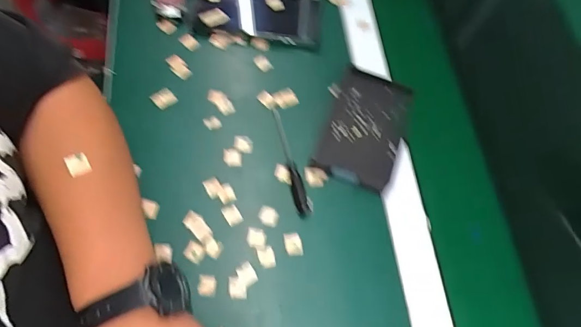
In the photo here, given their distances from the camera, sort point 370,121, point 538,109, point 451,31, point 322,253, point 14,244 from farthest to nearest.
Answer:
point 451,31 > point 538,109 > point 370,121 > point 322,253 > point 14,244

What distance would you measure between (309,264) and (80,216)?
0.698 feet

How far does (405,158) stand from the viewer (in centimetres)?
44.2

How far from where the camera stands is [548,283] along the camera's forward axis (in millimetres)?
972

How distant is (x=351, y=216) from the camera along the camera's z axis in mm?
420

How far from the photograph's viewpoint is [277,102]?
0.484 m

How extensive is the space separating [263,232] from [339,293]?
0.097m

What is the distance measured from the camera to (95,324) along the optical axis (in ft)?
0.949

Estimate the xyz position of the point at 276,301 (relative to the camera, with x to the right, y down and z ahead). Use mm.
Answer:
(-14, 135, 394)

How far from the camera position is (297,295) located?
39.5cm

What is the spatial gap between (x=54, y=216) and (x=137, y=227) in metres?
0.063

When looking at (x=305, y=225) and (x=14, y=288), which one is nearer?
(x=14, y=288)

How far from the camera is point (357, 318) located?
0.392 meters

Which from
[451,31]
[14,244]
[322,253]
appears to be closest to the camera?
[14,244]

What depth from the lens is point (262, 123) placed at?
469 millimetres

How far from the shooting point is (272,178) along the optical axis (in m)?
0.442

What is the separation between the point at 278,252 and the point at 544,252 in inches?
34.42

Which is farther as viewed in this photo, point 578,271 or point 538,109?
point 578,271

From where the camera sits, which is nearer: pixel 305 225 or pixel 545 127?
pixel 305 225

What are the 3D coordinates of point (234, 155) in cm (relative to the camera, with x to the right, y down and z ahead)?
(-6.2, -0.9, 44.5)

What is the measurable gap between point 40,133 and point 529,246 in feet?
3.499

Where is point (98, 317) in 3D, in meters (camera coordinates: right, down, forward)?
(-0.137, 0.110, 0.288)

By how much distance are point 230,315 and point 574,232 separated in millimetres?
901
